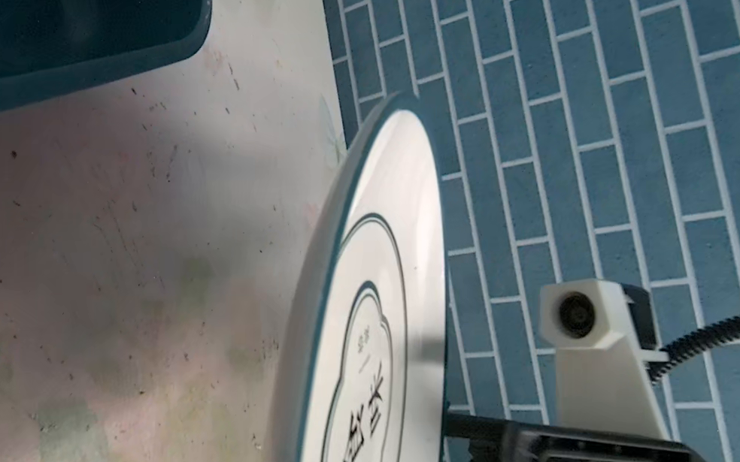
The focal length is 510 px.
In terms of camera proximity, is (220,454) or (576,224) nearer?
(220,454)

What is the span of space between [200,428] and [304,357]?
24.1 cm

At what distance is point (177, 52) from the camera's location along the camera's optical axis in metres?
0.194

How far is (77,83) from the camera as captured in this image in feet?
0.456

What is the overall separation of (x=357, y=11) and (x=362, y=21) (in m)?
0.016

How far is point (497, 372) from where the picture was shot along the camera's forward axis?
0.705m

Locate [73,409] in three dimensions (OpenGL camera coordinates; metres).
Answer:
(-0.130, -0.074, -0.201)

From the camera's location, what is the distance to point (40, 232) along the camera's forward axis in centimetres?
19.5

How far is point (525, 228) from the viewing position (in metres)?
0.691

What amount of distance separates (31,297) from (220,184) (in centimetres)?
17.3

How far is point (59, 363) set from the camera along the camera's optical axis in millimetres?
197

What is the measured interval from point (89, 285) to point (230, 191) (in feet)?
0.510

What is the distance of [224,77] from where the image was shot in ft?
1.242

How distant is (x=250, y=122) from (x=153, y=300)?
194mm

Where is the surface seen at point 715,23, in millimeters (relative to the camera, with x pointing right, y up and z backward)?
(358, 210, -633)

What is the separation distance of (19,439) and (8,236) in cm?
7.6

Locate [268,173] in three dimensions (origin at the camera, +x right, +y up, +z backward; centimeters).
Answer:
(-9.1, 4.5, -43.2)

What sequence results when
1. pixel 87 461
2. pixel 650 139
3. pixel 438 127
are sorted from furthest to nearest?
pixel 438 127 > pixel 650 139 > pixel 87 461

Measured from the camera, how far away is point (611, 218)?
26.18 inches

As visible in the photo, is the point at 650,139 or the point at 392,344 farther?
the point at 650,139

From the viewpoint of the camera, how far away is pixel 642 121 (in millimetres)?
654

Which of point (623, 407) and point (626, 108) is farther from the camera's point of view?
point (626, 108)

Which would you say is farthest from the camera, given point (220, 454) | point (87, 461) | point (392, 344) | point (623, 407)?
point (220, 454)
